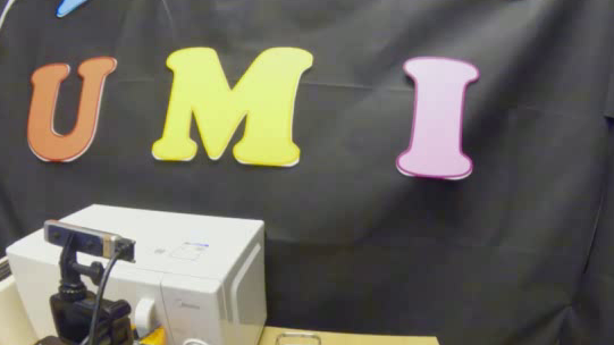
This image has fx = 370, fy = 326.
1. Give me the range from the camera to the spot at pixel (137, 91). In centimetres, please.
84.1
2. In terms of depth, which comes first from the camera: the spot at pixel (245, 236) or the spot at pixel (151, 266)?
spot at pixel (151, 266)
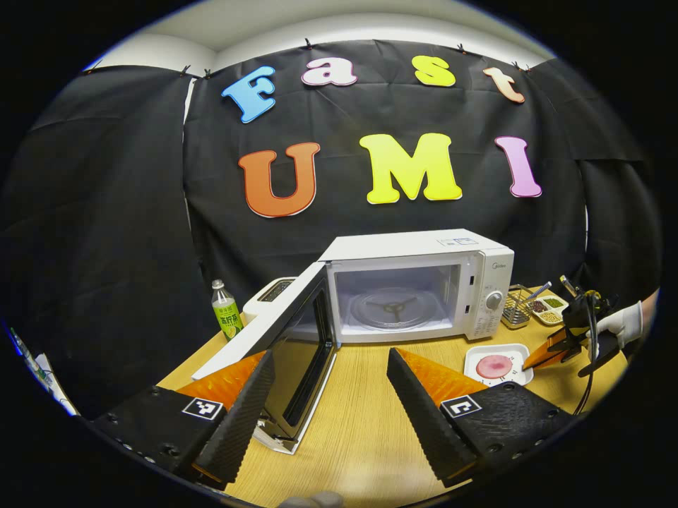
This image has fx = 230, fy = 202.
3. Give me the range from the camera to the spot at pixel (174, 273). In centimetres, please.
64.8
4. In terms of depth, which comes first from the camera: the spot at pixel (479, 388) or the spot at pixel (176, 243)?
spot at pixel (479, 388)
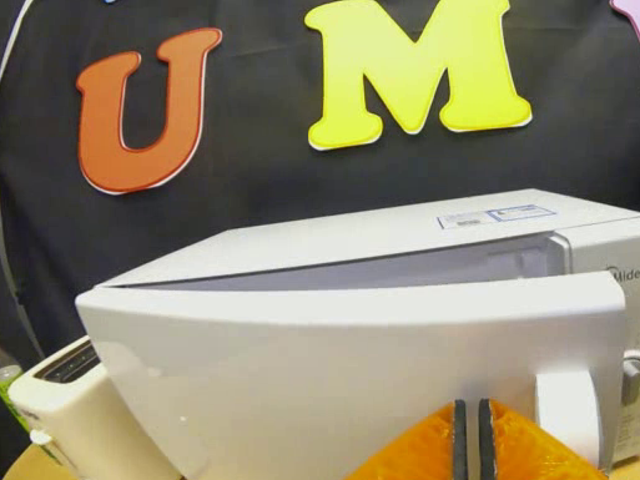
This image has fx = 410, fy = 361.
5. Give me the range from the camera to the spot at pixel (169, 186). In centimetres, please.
60.6
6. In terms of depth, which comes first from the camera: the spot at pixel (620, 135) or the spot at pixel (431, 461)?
spot at pixel (431, 461)
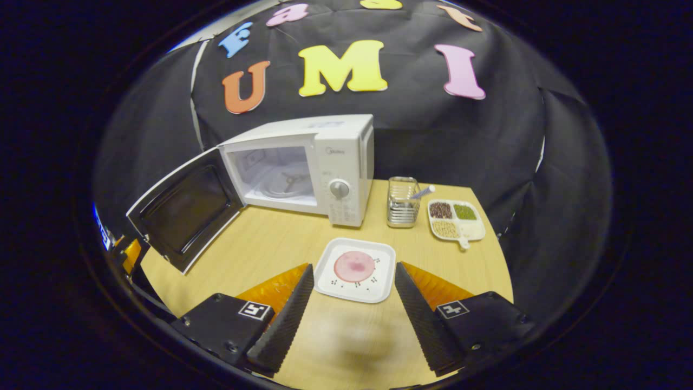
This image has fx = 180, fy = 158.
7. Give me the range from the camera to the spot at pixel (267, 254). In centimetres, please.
36.2
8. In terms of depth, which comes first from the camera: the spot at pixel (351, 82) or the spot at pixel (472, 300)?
spot at pixel (472, 300)
